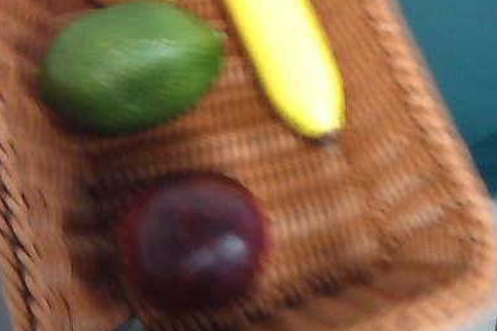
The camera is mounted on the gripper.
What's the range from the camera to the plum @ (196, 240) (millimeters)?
228 millimeters

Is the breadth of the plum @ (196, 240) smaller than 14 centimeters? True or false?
true

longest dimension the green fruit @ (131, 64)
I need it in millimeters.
85 millimeters

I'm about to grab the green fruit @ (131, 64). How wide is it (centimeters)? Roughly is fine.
5 centimeters

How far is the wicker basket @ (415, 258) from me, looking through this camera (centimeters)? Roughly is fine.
28 centimeters

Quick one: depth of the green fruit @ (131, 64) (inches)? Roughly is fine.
10 inches

